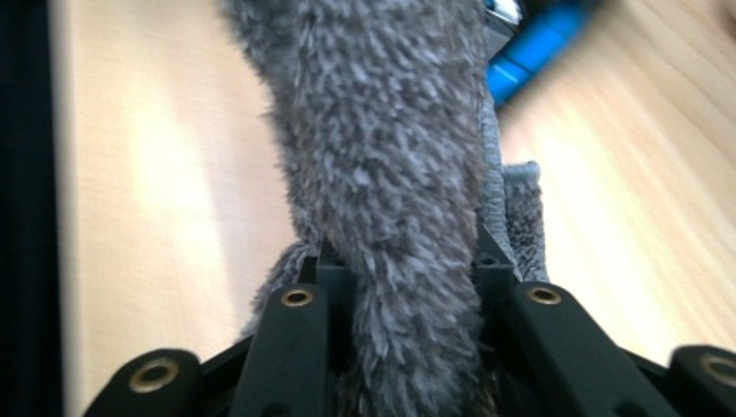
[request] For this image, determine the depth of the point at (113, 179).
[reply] ~124 millimeters
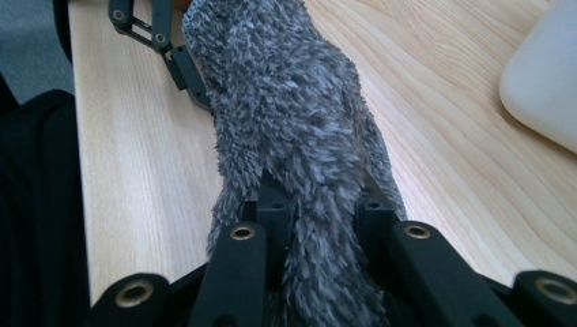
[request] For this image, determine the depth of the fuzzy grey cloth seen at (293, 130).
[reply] ~86 millimeters
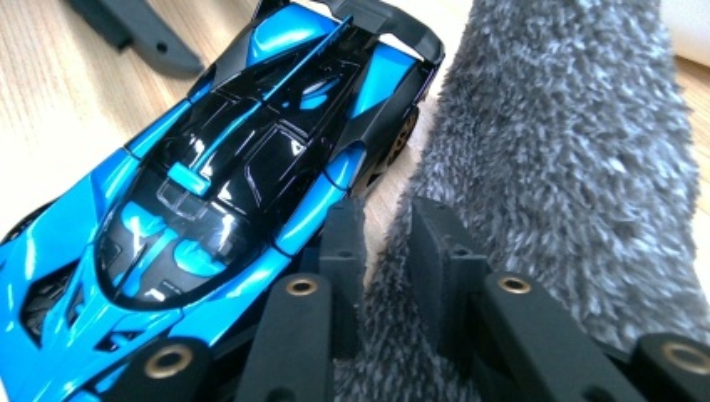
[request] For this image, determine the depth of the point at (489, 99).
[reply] ~100 millimeters
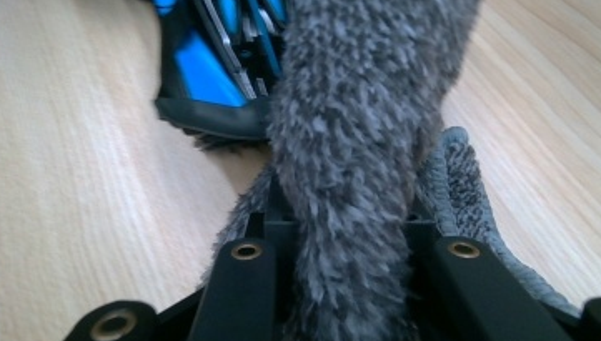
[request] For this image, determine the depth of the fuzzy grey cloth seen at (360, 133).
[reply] ~72 millimeters
